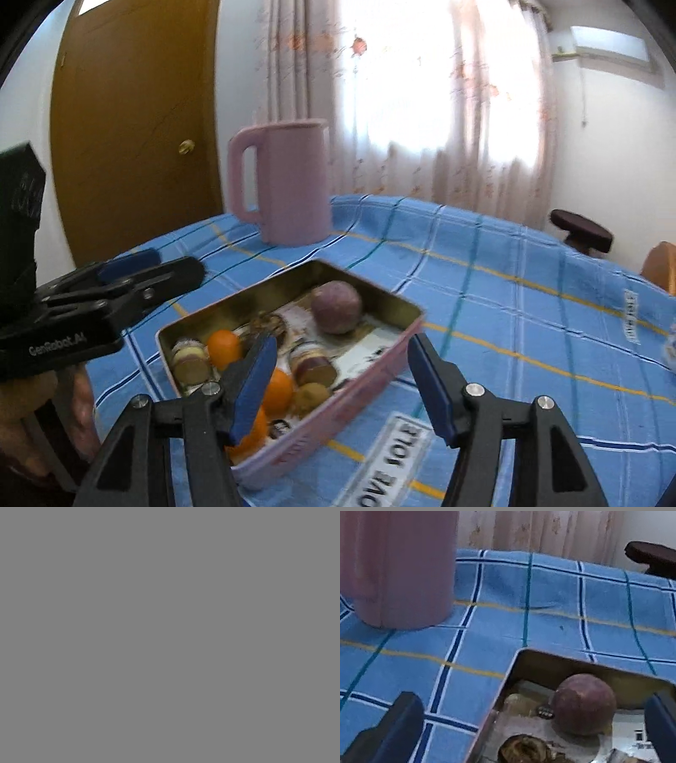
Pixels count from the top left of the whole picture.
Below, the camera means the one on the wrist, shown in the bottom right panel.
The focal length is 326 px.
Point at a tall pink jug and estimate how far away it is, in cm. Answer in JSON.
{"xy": [395, 535], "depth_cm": 32.2}
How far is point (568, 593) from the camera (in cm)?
47.7
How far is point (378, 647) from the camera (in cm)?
31.6
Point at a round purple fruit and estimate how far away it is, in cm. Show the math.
Position in the image: (584, 711)
Opposite edges: (570, 737), (595, 674)
Span in the image = √((595 − 570)² + (737 − 674)²) = 68 px
True span ≈ 5.3 cm
Distance = focal length × true span / span in the image = 326 × 5.3 / 68 = 25.4 cm
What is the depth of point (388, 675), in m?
0.28
